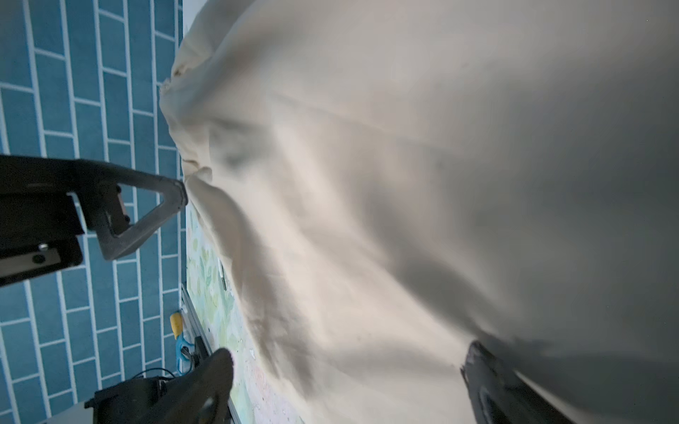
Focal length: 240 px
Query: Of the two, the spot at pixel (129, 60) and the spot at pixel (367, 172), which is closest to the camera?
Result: the spot at pixel (367, 172)
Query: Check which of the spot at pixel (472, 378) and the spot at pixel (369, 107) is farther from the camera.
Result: the spot at pixel (369, 107)
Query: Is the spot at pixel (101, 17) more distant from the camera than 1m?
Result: no
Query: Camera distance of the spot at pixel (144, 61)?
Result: 0.490m
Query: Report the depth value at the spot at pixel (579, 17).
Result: 0.069m
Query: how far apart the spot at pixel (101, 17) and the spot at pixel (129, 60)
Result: 0.067m
